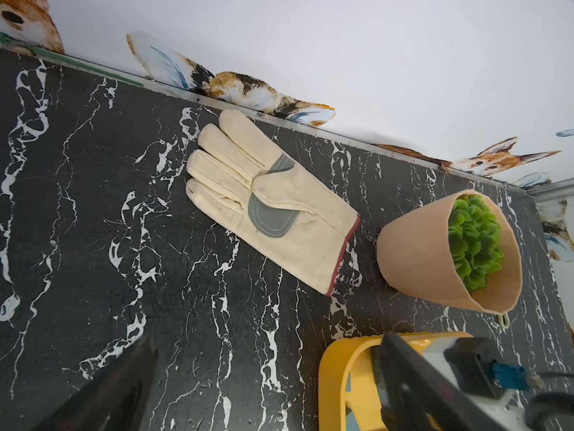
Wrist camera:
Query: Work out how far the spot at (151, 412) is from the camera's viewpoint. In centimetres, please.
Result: 22.8 cm
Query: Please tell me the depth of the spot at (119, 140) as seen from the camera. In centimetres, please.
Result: 26.2 cm
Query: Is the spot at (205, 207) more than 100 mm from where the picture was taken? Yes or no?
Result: yes
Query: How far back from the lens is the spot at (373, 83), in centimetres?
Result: 33.2 cm
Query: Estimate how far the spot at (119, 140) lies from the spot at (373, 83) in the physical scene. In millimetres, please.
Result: 329 mm
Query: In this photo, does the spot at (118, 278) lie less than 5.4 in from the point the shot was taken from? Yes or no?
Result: no
